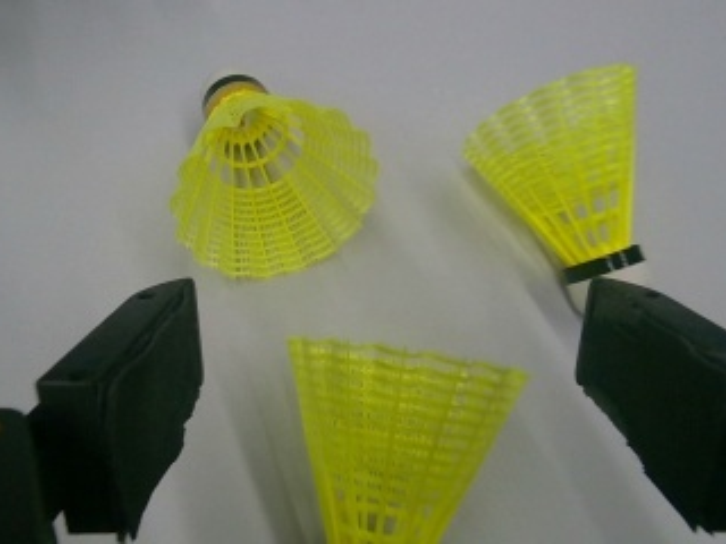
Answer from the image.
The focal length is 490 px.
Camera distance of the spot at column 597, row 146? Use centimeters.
About 16.0 centimeters from the camera.
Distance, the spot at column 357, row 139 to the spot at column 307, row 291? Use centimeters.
Somewhere around 5.6 centimeters.
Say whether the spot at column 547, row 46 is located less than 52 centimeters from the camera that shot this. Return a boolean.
true
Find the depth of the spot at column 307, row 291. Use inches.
6.8 inches from the camera.
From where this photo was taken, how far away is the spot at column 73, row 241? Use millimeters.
That's 169 millimeters.
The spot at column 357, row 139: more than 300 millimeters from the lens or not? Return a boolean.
false
